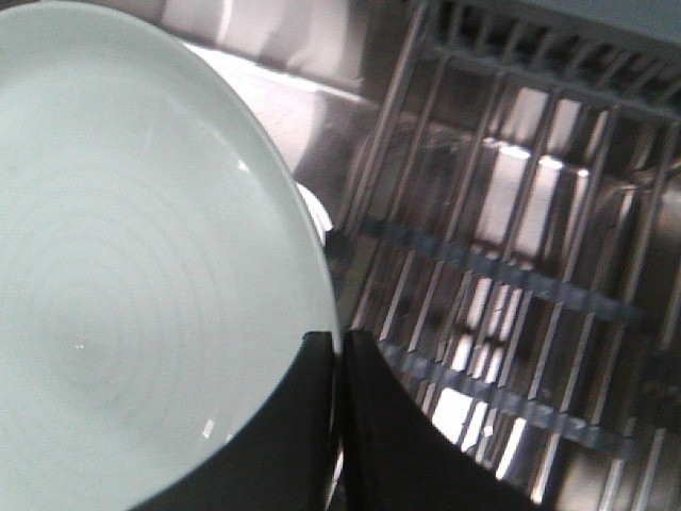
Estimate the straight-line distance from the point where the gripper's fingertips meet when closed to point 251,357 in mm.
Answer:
37

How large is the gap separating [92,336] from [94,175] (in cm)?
5.0

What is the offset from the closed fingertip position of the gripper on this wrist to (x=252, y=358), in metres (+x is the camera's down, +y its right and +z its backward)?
(0.003, -0.025, -0.026)

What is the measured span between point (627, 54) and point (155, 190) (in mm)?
259

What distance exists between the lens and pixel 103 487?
0.158m

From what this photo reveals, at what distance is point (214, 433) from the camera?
150 millimetres

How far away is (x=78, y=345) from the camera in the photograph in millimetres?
162

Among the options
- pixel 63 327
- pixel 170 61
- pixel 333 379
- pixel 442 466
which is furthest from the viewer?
pixel 63 327

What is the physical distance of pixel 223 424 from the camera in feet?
0.488

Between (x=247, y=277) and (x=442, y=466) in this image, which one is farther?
(x=247, y=277)

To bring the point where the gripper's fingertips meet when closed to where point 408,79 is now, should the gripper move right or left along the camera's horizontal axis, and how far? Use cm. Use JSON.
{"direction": "right", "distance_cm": 3.7}

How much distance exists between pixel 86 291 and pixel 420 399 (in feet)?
0.638

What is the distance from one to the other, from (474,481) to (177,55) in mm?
123

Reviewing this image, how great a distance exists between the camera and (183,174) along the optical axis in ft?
0.493

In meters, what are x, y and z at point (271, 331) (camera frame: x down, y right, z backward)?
(0.025, -0.020, -0.145)

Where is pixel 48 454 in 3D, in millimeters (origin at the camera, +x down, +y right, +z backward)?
(66, -92, -163)

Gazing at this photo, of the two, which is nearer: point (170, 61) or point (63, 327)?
point (170, 61)

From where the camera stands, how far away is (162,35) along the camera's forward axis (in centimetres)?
13.6

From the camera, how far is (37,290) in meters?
0.164

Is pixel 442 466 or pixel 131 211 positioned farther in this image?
pixel 131 211

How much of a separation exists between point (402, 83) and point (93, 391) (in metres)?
0.214

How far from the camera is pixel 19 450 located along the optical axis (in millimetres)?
165

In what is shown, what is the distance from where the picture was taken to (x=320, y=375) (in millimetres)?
93

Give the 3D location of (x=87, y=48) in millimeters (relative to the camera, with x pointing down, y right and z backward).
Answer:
(-55, -73, -151)

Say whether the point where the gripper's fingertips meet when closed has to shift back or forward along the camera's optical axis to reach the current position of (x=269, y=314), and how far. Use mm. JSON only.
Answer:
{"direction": "forward", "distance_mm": 25}

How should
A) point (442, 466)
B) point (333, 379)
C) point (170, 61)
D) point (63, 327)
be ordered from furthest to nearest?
point (63, 327)
point (170, 61)
point (333, 379)
point (442, 466)

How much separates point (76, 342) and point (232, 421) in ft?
0.187
